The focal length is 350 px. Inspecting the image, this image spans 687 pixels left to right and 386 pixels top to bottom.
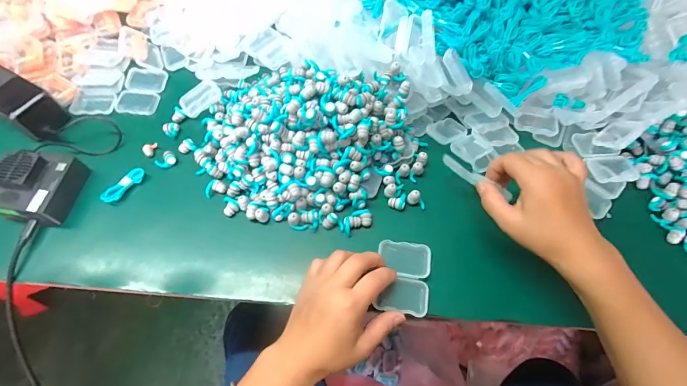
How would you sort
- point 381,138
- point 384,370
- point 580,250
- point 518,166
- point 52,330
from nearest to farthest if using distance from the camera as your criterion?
point 580,250 < point 518,166 < point 381,138 < point 384,370 < point 52,330

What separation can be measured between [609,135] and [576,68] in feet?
0.34

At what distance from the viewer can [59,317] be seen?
40.80 inches

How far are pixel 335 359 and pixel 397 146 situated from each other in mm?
242

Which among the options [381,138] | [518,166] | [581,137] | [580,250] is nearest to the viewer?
[580,250]

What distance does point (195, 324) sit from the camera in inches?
41.47

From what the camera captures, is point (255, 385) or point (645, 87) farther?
point (645, 87)

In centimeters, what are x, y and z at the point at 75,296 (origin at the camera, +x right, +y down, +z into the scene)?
(-81.3, 31.5, 106.5)

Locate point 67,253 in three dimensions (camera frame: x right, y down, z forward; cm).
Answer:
(-30.6, 6.7, 39.0)

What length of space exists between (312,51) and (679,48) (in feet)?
1.53

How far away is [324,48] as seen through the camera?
46.0 centimetres

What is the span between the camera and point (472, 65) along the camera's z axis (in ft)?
1.42

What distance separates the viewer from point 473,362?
2.936 ft

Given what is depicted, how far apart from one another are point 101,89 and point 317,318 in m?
0.45

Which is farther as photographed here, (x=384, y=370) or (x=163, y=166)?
(x=384, y=370)

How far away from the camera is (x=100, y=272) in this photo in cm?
37.9

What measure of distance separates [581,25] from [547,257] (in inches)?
13.40

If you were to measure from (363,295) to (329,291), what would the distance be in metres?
0.03

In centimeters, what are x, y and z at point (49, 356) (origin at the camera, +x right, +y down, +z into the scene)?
(-82.2, 45.8, 98.4)

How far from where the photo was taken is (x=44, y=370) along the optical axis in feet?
3.16

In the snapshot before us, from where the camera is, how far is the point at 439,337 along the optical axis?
2.740 ft

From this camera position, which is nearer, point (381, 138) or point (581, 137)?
point (381, 138)

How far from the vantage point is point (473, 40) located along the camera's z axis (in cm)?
44.8
